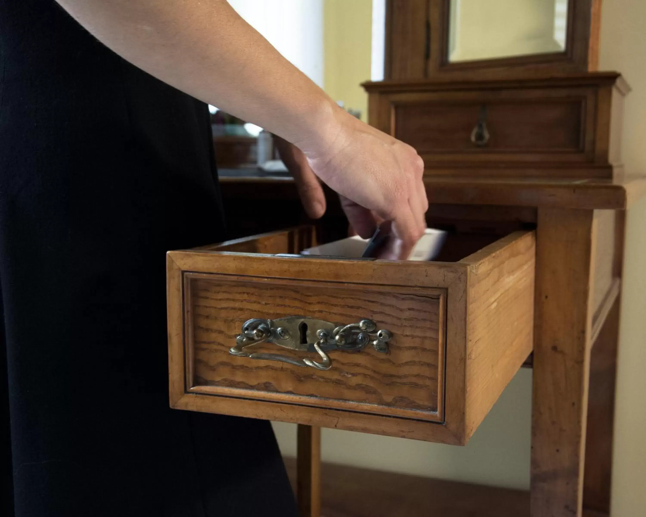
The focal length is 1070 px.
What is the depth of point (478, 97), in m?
1.329
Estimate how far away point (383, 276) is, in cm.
84.3
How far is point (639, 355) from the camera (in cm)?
154.5
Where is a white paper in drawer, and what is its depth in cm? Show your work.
Pixel: (360, 245)
Edge pixels: (302, 251), (442, 243)
Span in the image = √((442 - 302)² + (251 - 243)²) = 140 px
Real span ≈ 13.8 cm
Depth = focal length · real span / span in the image = 1070 · 13.8 / 140 = 105.5 cm
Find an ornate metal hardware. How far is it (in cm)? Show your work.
Pixel: (309, 339)
Edge pixels: (236, 339), (391, 337)
Span in the image = √((391 - 236)² + (339 - 337)²) = 155 px
Real span ≈ 12.7 cm
Depth = focal length · real span / span in the image = 1070 · 12.7 / 155 = 87.7 cm
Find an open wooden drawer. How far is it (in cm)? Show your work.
Pixel: (345, 338)
Edge pixels: (170, 333), (531, 335)
Span in the image = √((531 - 170)² + (335 - 333)²) = 361 px
Real span ≈ 29.6 cm
Depth = focal length · real span / span in the image = 1070 · 29.6 / 361 = 87.7 cm
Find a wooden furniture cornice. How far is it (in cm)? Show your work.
Pixel: (499, 81)
Edge pixels: (361, 84), (623, 79)
Span in the image = √((623 - 361)² + (84 - 79)²) = 262 px
Real span ≈ 32.2 cm
Depth = focal length · real span / span in the image = 1070 · 32.2 / 262 = 131.5 cm
